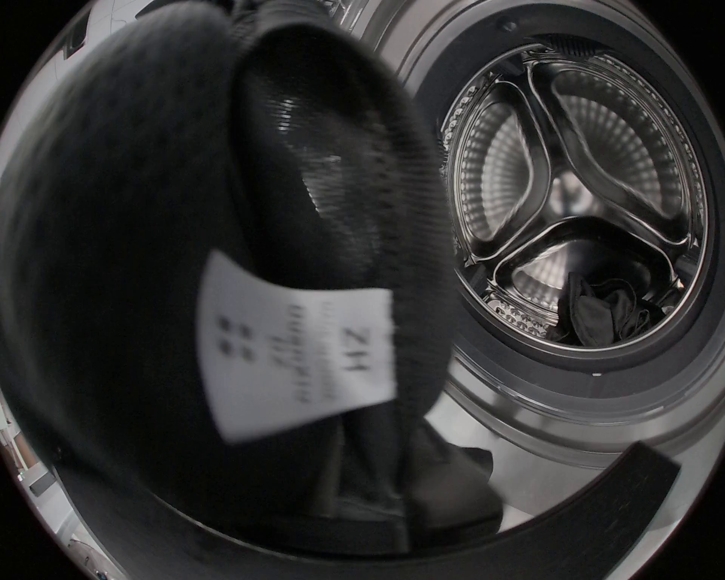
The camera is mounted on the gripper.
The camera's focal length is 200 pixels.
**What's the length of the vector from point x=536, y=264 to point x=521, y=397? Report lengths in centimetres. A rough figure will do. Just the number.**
31

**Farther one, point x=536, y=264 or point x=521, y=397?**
point x=536, y=264

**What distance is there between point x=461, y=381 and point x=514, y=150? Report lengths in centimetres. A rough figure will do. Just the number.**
41

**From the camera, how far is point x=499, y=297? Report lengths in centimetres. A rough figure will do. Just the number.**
40

